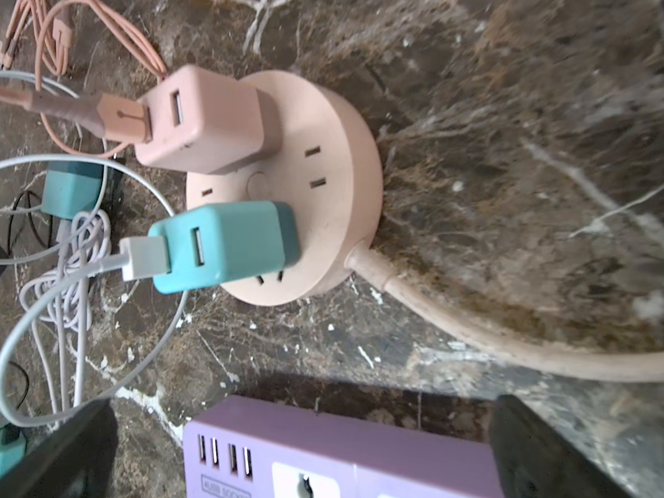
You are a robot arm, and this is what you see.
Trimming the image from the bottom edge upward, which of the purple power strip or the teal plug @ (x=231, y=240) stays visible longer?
the teal plug
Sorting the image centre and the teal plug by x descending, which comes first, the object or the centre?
the centre
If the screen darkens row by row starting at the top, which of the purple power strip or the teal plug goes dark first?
the teal plug
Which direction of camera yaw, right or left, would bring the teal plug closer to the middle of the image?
left
